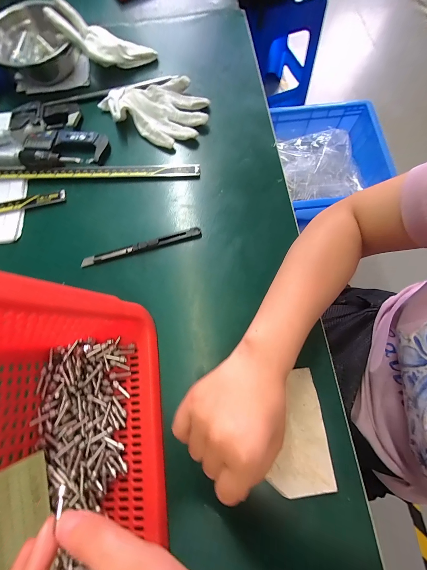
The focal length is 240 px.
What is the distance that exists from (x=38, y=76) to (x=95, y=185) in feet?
0.640

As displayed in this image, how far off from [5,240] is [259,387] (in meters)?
0.353

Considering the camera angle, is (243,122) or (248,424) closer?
(248,424)

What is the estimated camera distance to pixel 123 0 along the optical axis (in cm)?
41.7

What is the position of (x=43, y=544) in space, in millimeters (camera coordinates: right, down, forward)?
(-98, 150, 141)

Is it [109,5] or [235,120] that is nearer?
[235,120]

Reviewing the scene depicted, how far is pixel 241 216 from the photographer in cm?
31.1

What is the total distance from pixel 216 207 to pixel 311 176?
0.462 metres

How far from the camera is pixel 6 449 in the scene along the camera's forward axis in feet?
0.680

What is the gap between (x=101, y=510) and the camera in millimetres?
228

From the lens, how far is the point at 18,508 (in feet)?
0.665

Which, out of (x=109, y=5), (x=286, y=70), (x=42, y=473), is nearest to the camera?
(x=42, y=473)

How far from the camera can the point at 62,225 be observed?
1.058 ft

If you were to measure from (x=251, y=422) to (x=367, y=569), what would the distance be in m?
0.183

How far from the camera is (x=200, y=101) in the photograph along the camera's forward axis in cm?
35.3

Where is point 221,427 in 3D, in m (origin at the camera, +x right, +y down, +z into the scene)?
(0.006, 0.105, 0.179)

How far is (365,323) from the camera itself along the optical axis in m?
0.359

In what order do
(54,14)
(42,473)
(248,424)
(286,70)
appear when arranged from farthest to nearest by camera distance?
(286,70) → (54,14) → (42,473) → (248,424)

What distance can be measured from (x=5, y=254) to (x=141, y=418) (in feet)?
0.870

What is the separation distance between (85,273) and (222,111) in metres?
0.307

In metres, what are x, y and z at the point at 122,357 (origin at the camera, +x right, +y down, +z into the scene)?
(-0.097, 0.077, 0.260)

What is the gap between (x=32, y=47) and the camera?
35.4 cm
